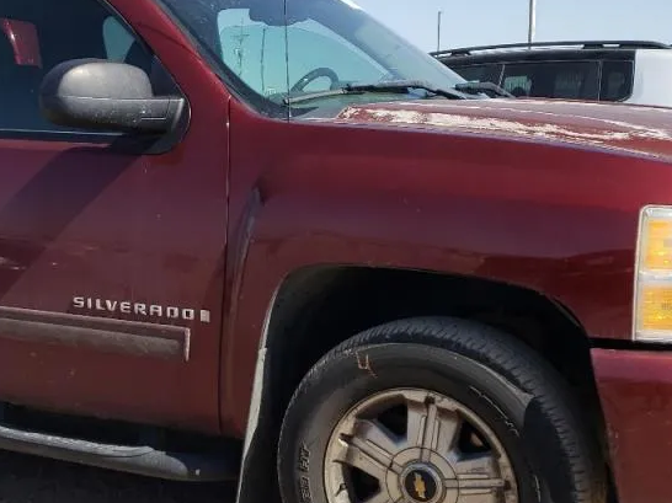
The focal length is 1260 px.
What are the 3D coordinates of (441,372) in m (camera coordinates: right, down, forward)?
(0.27, 0.32, 3.37)

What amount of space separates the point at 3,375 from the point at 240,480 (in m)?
0.91

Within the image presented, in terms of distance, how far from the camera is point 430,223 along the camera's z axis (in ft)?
10.9

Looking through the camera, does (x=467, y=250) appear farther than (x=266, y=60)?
No

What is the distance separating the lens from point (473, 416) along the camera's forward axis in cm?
338

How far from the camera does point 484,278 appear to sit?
332 cm

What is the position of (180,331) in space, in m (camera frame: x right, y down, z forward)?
(-0.46, 0.23, 3.68)

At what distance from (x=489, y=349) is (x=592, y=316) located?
297 mm

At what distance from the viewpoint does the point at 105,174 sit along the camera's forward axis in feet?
12.4

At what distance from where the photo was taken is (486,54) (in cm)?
1167

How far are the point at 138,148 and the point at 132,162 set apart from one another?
0.05 meters

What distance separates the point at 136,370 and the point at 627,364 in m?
1.44

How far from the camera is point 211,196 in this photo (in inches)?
143

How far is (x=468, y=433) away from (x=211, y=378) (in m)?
0.76

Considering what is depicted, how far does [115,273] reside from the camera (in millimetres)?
3738

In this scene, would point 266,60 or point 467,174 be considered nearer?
point 467,174

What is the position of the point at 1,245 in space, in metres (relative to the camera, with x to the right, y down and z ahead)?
(-1.05, -0.02, 3.91)

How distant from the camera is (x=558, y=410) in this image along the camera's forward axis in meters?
3.29

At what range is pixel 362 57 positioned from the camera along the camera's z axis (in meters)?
4.42

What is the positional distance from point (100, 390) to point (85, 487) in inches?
39.7
